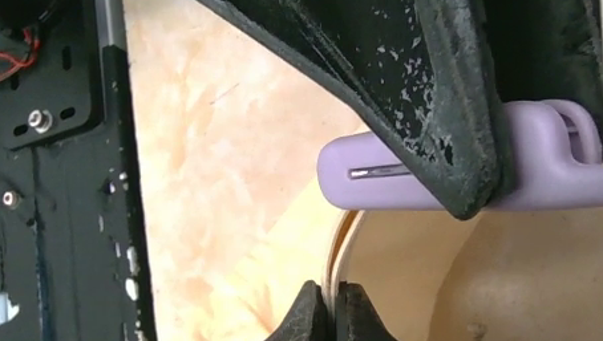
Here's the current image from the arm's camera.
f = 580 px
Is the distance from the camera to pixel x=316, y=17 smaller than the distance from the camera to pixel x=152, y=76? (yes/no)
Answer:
Yes
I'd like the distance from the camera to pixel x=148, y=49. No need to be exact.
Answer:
349 millimeters
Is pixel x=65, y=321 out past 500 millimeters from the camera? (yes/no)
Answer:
No
